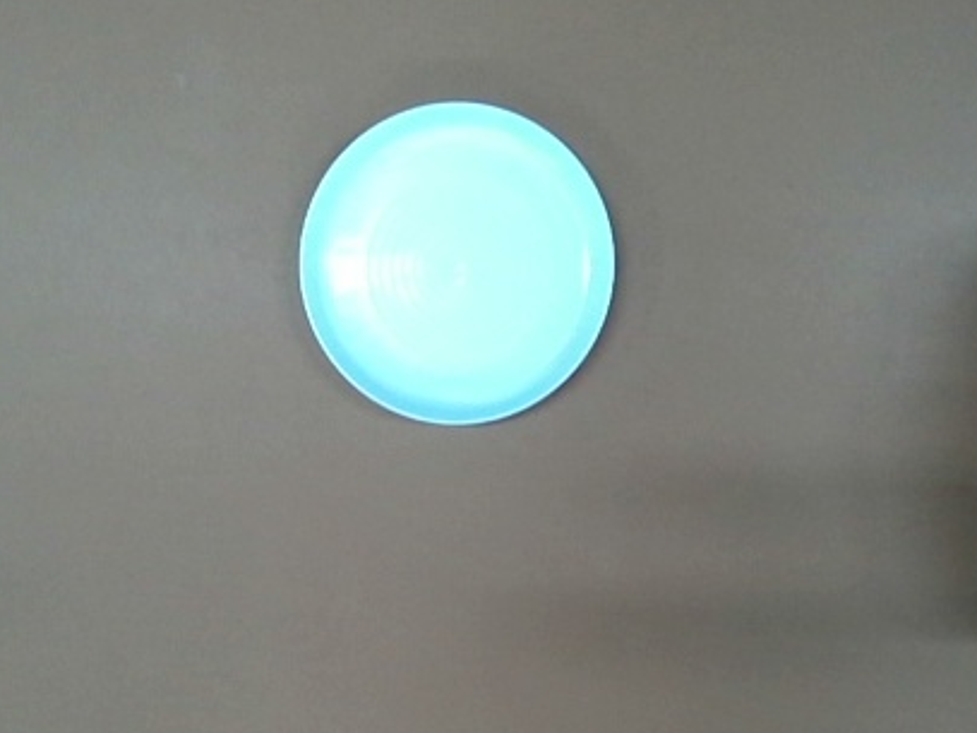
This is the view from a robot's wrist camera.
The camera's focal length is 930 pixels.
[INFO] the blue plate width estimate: 18 cm
